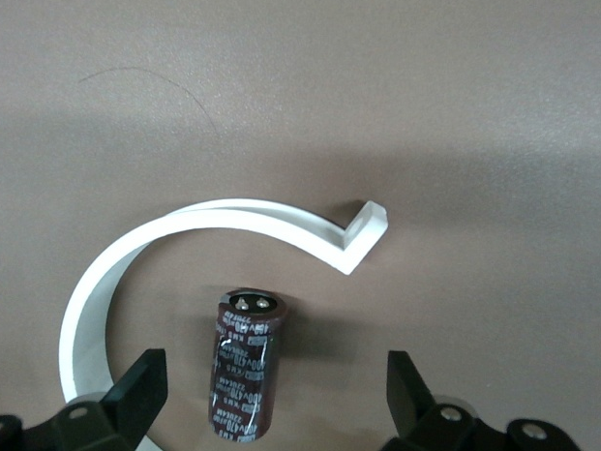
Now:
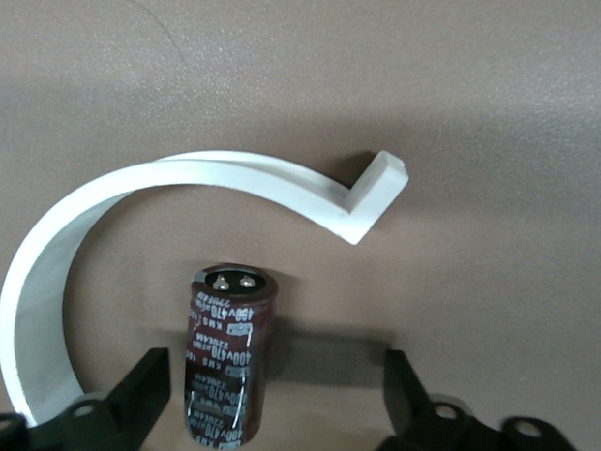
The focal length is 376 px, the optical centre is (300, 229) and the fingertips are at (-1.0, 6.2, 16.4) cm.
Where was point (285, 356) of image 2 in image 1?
[291, 365]
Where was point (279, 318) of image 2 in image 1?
[288, 332]
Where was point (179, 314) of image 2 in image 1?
[204, 329]
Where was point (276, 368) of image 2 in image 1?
[284, 375]
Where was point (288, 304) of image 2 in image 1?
[295, 321]
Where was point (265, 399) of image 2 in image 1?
[275, 400]
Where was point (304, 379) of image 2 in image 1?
[307, 385]
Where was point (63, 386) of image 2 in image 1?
[103, 388]
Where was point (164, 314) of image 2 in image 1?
[191, 329]
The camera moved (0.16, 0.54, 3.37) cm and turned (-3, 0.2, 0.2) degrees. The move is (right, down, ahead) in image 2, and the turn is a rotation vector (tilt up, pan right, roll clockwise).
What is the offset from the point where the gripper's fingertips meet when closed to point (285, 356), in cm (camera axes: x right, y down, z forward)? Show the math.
Match in image 1: (291, 365)
Lens distortion: small, but the point shifts too little to triangulate reliably
Depth ≈ 15.3 cm
Right of the camera = (x − centre x) × depth ÷ focal length = (285 − 300) × 15.3 ÷ 376 = -0.6 cm
Down from the camera = (y − centre y) × depth ÷ focal length = (356 − 229) × 15.3 ÷ 376 = 5.2 cm
From the fingertips = (right, down, depth) − fingertips = (-0.6, 5.2, 15.3) − (-1.0, 6.2, 16.4) = (0.4, -1.0, -1.1) cm
Would closing now pinch that exact spot? maybe
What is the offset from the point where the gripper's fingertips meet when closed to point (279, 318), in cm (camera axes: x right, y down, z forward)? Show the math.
Match in image 1: (288, 332)
Lens distortion: small
Corrected for the turn = (288, 332) rotated by (3, -0.2, -0.2) degrees = (287, 311)
Parallax in x = 287 − 279 = 8 px, too small to triangulate
Depth ≈ 14.9 cm
Right of the camera = (x − centre x) × depth ÷ focal length = (279 − 300) × 14.9 ÷ 376 = -0.8 cm
Down from the camera = (y − centre y) × depth ÷ focal length = (318 − 229) × 14.9 ÷ 376 = 3.5 cm
From the fingertips = (right, down, depth) − fingertips = (-0.8, 3.5, 14.9) − (-1.0, 6.2, 16.4) = (0.2, -2.7, -1.5) cm
Would closing now pinch that exact spot? no
